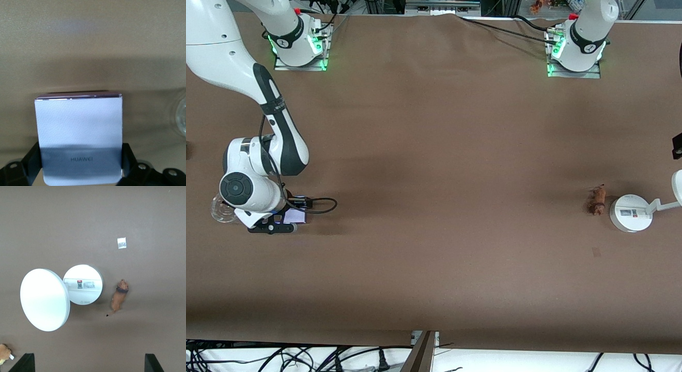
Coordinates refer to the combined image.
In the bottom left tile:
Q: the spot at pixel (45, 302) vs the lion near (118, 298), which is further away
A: lion near (118, 298)
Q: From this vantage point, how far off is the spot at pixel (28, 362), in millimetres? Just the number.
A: 136
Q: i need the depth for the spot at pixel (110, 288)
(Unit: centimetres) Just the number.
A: 56.9
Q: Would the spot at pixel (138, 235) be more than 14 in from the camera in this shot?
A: yep
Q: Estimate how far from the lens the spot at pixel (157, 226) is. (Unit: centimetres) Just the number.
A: 53.6
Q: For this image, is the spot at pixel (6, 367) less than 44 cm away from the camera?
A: nope
